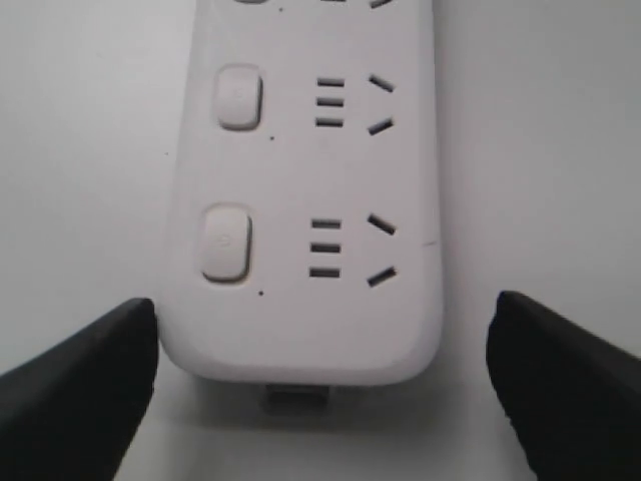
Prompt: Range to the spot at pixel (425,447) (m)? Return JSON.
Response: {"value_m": 0.139}

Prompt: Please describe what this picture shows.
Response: A white power strip with slotted sockets and rocker-style buttons lies on a pale surface, with two dark gripper fingers visible at the lower left and right.

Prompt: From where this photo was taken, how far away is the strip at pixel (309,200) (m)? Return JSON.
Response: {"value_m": 0.129}

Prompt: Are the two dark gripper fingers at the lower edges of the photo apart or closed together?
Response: The gripper fingers are apart.

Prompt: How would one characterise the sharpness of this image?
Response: Somewhat soft and slightly blurred.

